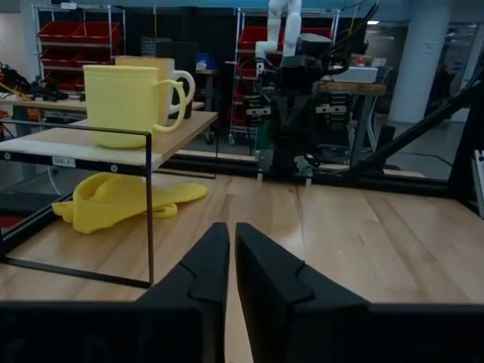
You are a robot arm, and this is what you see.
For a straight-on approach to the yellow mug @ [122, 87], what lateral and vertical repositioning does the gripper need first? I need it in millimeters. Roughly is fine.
left 102 millimeters, up 35 millimeters
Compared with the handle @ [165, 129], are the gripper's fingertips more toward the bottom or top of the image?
bottom
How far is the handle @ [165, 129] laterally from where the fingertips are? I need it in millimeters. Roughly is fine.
left 60 millimeters
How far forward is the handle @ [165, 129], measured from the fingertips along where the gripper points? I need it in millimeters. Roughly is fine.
around 291 millimeters
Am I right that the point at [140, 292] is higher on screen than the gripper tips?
no
